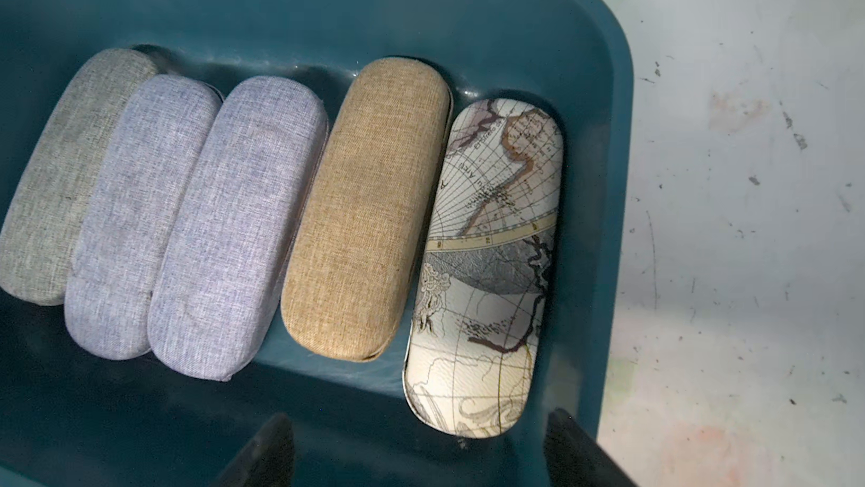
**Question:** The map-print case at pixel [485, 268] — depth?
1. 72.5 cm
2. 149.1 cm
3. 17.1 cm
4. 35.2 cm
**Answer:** 3.

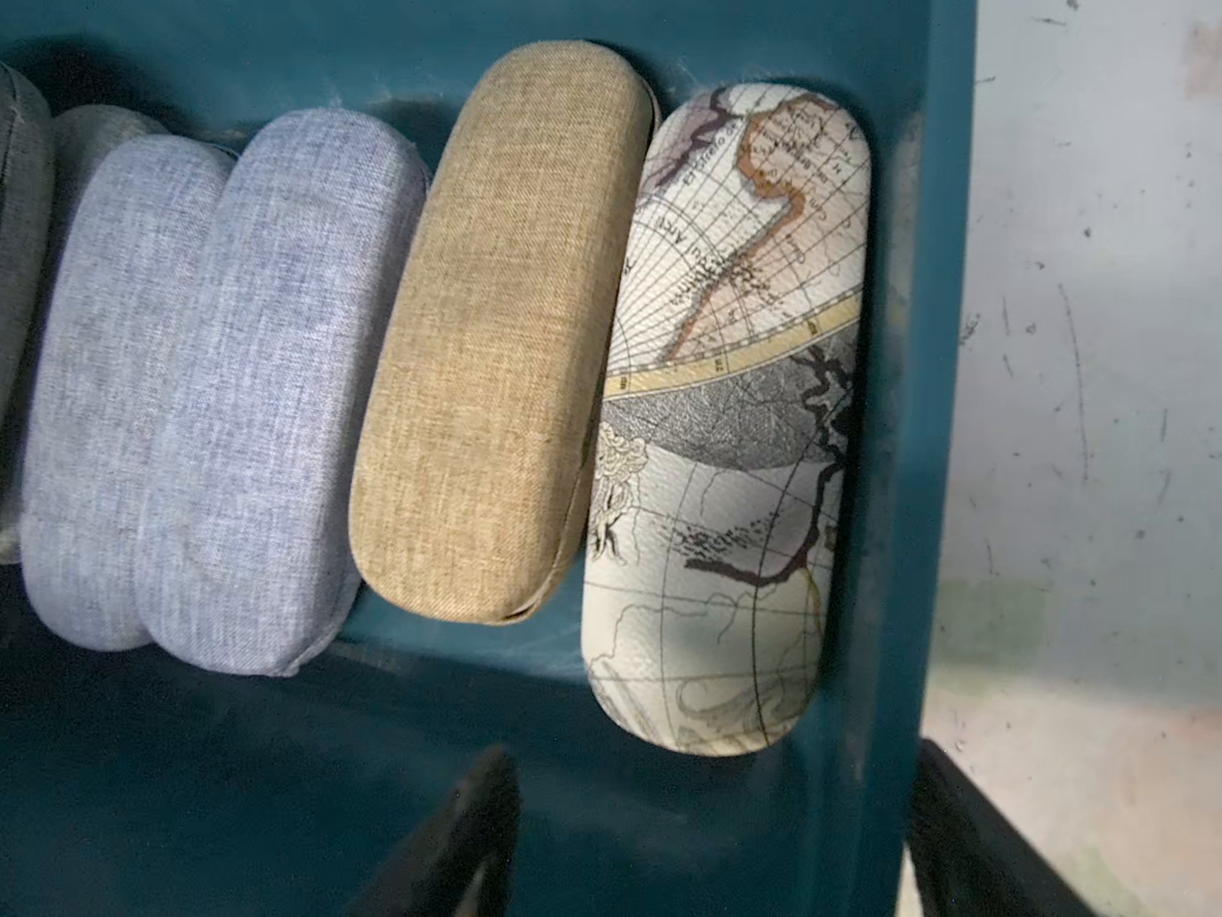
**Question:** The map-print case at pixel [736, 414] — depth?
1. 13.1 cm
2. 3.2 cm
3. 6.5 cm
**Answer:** 1.

